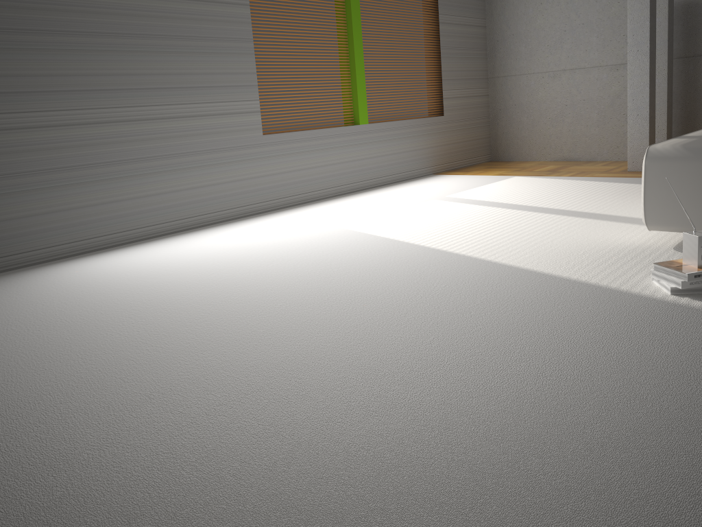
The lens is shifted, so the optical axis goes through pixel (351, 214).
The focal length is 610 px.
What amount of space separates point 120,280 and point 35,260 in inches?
37.5

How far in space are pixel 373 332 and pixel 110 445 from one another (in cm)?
99

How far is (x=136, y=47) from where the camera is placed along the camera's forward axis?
169 inches

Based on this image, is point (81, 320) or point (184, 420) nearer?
point (184, 420)

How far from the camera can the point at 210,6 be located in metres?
4.73

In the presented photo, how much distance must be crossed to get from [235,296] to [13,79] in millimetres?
2134

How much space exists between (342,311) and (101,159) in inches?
97.5

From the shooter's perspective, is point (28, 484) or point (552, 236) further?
point (552, 236)

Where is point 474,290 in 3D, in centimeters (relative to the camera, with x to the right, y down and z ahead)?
(54, 33, 265)

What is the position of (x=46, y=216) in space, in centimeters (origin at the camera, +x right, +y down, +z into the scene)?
(-197, 1, 391)

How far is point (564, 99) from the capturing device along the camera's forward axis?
24.0 feet

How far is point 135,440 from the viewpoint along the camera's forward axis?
1612 millimetres

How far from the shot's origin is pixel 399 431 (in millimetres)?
1553

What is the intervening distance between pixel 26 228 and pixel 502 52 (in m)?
5.98

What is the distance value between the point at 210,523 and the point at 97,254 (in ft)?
10.4

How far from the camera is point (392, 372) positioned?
6.24ft

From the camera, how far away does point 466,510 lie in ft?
4.04

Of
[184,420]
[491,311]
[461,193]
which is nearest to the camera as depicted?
[184,420]

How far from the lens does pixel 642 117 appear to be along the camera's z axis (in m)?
5.88

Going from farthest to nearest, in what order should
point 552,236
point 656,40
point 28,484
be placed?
point 656,40 > point 552,236 > point 28,484

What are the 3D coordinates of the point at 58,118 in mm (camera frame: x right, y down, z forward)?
(-1897, -626, 3932)

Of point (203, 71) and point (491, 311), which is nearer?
point (491, 311)

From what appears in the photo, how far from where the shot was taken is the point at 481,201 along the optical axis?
4971 millimetres
